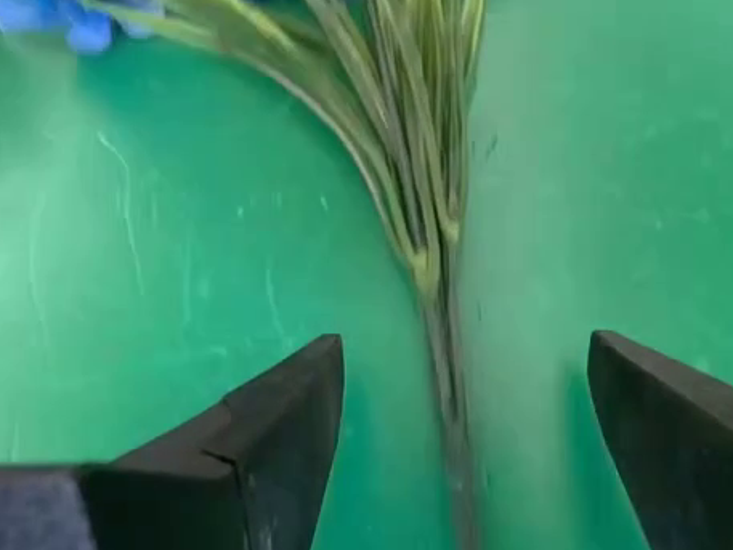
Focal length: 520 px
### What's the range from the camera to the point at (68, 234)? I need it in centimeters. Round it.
15

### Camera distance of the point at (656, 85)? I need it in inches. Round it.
6

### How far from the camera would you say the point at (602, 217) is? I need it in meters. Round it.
0.13

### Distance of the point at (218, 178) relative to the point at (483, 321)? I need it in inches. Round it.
3

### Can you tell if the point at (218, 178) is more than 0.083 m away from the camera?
yes

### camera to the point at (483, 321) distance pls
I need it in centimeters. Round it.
13

